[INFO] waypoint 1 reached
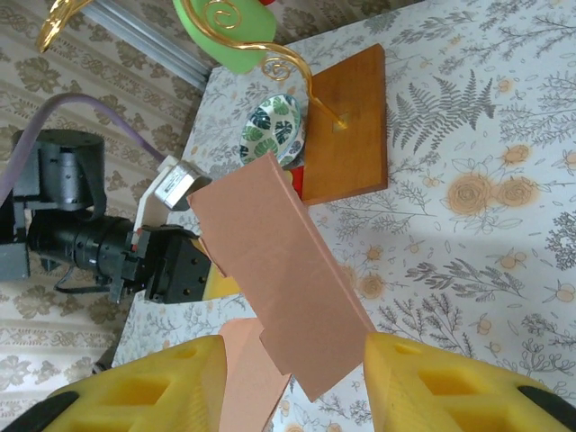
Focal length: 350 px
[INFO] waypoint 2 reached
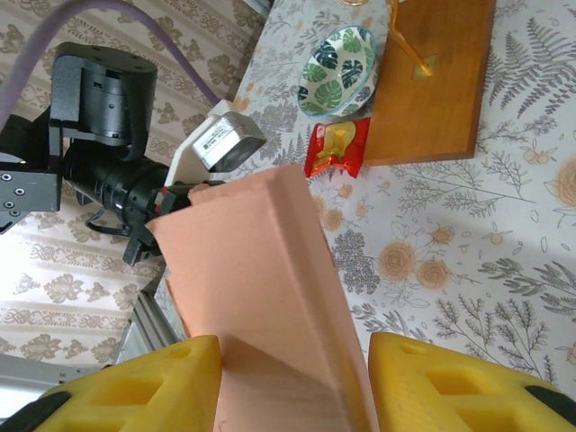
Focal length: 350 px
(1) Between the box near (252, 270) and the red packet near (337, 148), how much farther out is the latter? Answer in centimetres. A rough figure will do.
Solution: 36 cm.
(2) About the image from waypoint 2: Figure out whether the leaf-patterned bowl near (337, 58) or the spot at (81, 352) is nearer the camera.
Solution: The leaf-patterned bowl near (337, 58).
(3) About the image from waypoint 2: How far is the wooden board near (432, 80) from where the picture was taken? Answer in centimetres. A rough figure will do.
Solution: 37 cm.
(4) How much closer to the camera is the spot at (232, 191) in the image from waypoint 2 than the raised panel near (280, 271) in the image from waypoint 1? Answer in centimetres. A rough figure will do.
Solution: 7 cm.
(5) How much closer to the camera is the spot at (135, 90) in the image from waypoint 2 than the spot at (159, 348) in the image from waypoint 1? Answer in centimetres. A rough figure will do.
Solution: 38 cm.
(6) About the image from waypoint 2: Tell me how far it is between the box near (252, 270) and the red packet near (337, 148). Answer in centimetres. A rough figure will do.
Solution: 38 cm.
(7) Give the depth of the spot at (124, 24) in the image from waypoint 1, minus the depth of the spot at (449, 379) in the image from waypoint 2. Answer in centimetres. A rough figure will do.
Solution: 66 cm.
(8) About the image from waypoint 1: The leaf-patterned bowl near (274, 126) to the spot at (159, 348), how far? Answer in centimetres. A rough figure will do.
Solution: 45 cm.
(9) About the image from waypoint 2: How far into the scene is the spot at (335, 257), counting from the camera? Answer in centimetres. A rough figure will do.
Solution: 43 cm.
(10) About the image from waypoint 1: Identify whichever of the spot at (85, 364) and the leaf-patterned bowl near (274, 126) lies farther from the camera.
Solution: The spot at (85, 364).
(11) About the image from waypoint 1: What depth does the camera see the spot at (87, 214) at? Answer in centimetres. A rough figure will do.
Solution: 33 cm.
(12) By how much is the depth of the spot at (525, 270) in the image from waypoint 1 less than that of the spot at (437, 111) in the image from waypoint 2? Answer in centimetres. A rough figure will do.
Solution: 5 cm.
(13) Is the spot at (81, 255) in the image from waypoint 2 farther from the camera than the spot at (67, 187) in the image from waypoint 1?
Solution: Yes.
